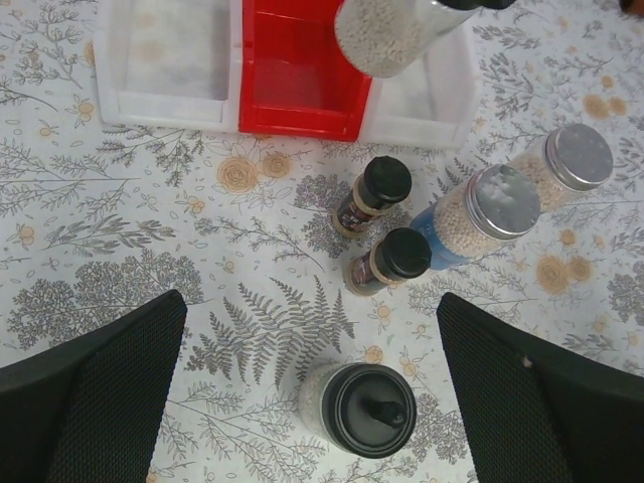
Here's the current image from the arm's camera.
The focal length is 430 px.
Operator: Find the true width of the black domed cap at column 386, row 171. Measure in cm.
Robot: 4.1 cm.
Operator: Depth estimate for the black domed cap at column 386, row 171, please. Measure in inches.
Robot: 13.8 in.
